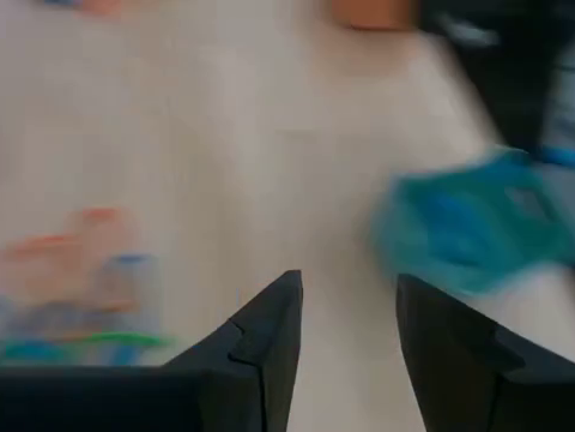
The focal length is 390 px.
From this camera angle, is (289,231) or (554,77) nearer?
(554,77)

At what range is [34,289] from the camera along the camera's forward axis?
0.721ft

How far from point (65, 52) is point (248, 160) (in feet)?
0.528

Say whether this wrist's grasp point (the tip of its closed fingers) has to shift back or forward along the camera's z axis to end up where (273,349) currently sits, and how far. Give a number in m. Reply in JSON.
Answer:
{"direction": "back", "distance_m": 0.044}

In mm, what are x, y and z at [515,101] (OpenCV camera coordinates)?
(123, -62, 198)

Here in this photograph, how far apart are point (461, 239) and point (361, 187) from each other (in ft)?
0.320

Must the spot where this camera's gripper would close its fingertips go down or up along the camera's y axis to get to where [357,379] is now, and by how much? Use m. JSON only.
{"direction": "down", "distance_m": 0.086}

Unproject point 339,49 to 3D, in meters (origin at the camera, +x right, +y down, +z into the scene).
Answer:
(0.056, -0.177, 0.410)

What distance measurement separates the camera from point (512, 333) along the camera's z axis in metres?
0.068

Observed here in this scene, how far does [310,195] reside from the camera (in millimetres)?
306

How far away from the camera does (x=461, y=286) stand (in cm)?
23.3

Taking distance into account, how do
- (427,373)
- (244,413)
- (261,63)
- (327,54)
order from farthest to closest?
(327,54)
(261,63)
(427,373)
(244,413)

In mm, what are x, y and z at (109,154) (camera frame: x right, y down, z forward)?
(-121, -42, 274)

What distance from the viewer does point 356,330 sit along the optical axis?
261 millimetres

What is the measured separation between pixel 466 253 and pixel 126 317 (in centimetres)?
26.1

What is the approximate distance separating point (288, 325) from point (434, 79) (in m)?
0.437

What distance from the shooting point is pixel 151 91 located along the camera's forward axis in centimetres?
31.0

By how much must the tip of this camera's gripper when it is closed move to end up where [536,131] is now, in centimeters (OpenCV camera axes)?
(11.7, -6.5, 9.3)

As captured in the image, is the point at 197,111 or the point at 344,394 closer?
the point at 344,394

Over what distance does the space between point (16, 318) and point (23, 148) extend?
4.37 inches

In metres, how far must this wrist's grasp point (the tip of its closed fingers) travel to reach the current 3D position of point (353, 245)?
0.188

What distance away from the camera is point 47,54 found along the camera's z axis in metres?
0.299

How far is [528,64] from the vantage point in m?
0.186

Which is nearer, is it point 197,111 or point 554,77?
point 554,77

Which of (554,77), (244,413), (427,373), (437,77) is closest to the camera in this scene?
(244,413)

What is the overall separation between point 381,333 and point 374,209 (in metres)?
0.101

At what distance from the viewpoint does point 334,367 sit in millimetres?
244
